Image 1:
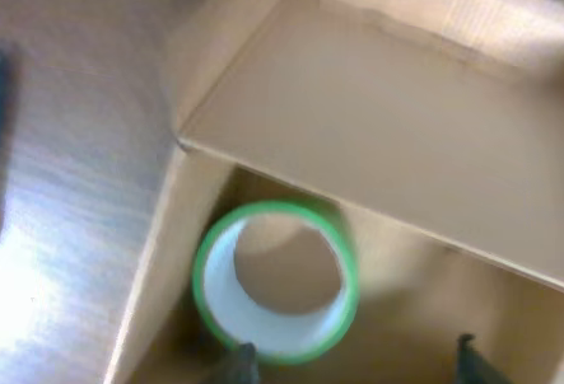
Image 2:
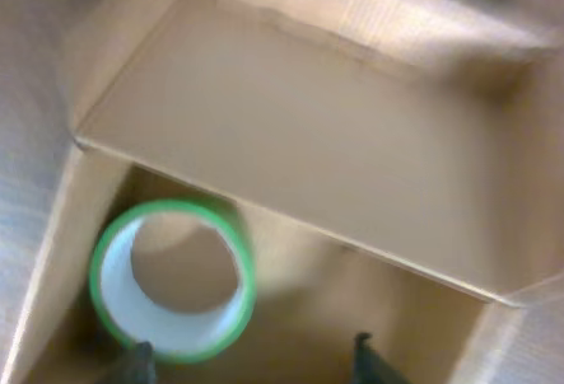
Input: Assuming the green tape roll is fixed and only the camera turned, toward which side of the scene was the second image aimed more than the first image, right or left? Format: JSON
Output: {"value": "right"}
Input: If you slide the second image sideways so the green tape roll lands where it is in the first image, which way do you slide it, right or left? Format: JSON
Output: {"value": "right"}
